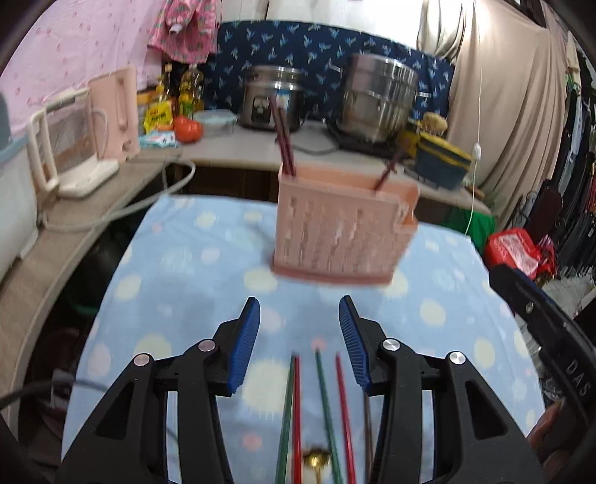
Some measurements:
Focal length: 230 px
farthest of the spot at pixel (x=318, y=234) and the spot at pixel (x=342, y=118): spot at pixel (x=342, y=118)
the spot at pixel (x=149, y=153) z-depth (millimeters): 468
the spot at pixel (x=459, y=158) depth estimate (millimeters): 573
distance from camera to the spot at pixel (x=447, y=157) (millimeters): 586
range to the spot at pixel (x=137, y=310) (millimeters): 233
